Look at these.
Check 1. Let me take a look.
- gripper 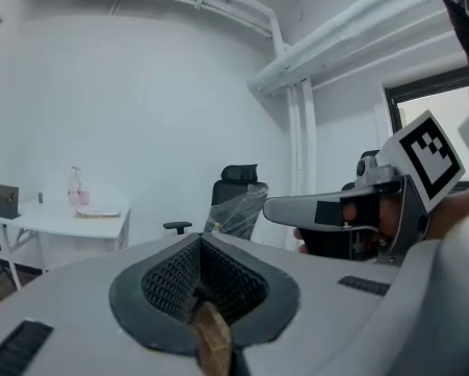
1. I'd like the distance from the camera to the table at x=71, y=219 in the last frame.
about 592 mm
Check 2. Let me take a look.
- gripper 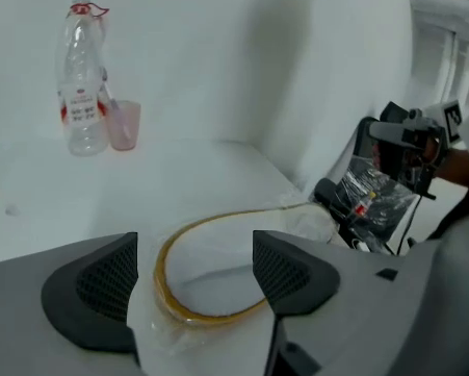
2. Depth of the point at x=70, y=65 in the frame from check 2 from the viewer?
about 118 mm
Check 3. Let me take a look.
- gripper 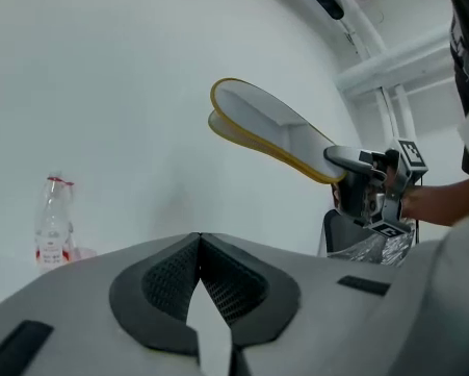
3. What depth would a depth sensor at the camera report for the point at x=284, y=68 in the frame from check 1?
about 1209 mm
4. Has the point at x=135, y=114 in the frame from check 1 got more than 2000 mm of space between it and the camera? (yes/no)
no
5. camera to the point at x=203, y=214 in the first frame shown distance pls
about 1446 mm
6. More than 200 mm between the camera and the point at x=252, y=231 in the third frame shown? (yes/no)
yes
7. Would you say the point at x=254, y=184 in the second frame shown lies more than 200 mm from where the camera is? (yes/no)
yes
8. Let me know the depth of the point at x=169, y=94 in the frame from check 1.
about 1135 mm
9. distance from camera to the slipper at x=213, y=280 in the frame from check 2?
about 156 mm
